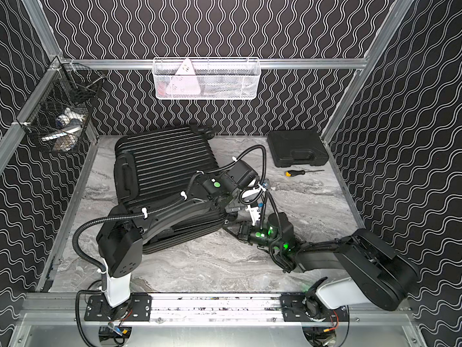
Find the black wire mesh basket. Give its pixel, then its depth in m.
(55, 119), 0.853 m
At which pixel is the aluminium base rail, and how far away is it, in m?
(253, 309), 0.771 m
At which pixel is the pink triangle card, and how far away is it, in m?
(185, 82), 0.875 m
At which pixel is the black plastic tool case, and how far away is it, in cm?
(302, 147), 109.8 cm
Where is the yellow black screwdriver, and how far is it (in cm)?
(290, 173), 106.3 cm
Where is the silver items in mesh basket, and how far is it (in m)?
(69, 123), 0.876 m
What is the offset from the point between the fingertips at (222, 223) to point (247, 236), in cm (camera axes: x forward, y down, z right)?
-8.0, 1.8, 7.0
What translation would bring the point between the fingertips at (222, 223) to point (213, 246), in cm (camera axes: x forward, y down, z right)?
5.2, 9.5, -2.7
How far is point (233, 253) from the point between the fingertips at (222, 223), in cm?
12.9
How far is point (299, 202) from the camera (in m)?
0.999
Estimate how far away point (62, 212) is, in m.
0.993
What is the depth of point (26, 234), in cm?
77.7
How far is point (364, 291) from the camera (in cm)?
49.2
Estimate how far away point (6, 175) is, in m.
0.688
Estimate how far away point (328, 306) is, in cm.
62.9
